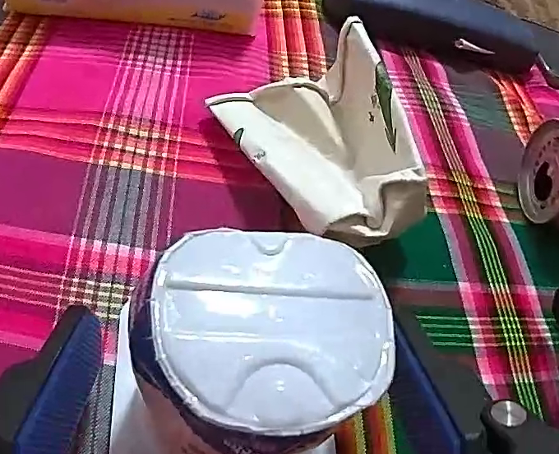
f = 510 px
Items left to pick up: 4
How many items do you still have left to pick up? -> I have 4 items left to pick up.
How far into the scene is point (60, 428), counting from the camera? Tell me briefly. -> Roughly 8.6cm from the viewpoint.
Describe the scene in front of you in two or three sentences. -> A container with a shiny white top sits between two dark gripper fingers, above a colourful cloth with pink, green and orange areas. Behind it lies a crumpled cream-coloured paper item with green markings. Parts of other objects show at the edges, including a yellowish packet, a dark blue item and a round metallic piece.
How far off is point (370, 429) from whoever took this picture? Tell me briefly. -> Close to 14.0cm.
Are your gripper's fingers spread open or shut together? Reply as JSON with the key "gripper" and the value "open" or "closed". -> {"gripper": "open"}
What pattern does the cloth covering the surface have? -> The cloth has a plaid pattern of crossing coloured stripes.
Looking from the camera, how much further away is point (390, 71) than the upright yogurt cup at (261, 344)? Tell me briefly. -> Roughly 17.5cm.
